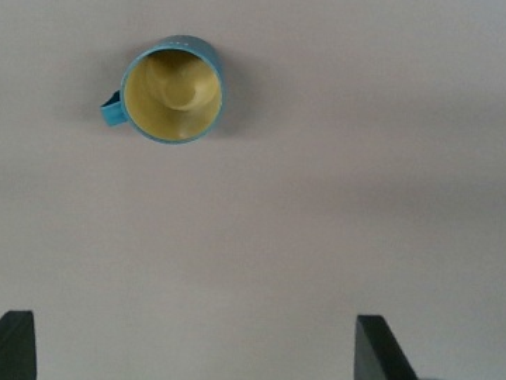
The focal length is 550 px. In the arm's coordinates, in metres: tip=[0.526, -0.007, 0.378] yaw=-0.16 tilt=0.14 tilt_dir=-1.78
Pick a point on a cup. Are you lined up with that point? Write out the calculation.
Cup: pixel (169, 96)
Where the gripper would land: (224, 87)
Gap right in the picture ≈ -0.054 m
Gap up in the picture ≈ -0.009 m
Picture right, in the arm's axes = (cos(yaw), sin(yaw)) = (cos(-0.16), sin(-0.16)) = (0.987, -0.159)
Picture up, in the arm's axes = (-sin(yaw), cos(yaw)) = (0.159, 0.987)
Move = gap right × picture right + gap up × picture up = -0.054 × (0.987, -0.159) + (-0.009) × (0.159, 0.987) = (-0.055, 0.000) m
Goal = tip + move = (0.526, -0.007) + (-0.055, 0.000) = (0.471, -0.007) m
Length of the move = √((-0.055)² + 0.000²) = 0.055 m
Lined up (within 0.02 m)? 0.055 ≥ 0.02, so no
